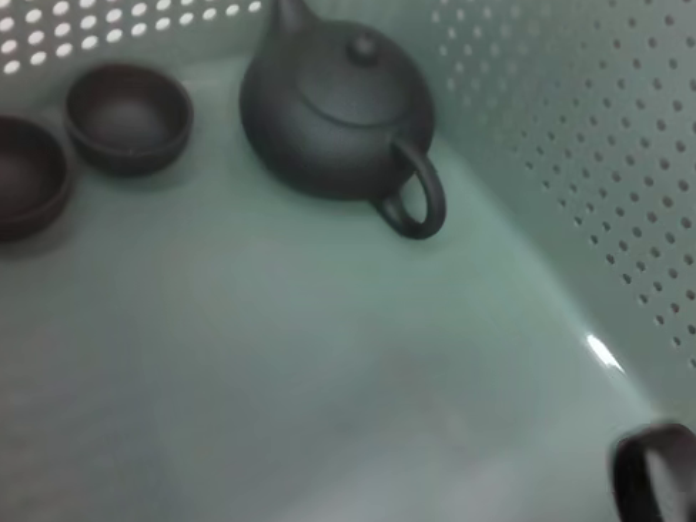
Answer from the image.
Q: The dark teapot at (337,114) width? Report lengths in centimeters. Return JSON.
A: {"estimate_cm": 7.9}
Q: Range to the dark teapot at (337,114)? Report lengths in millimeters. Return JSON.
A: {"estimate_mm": 330}
